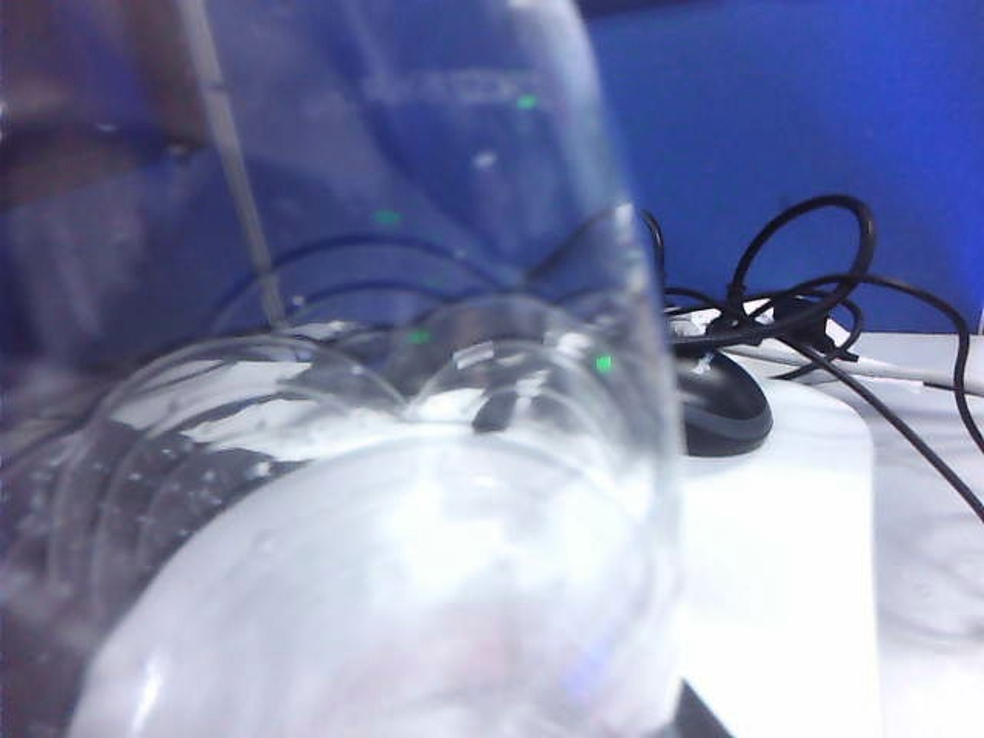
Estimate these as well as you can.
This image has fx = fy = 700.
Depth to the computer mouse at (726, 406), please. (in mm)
About 280 mm.

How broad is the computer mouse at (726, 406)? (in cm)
3.3 cm

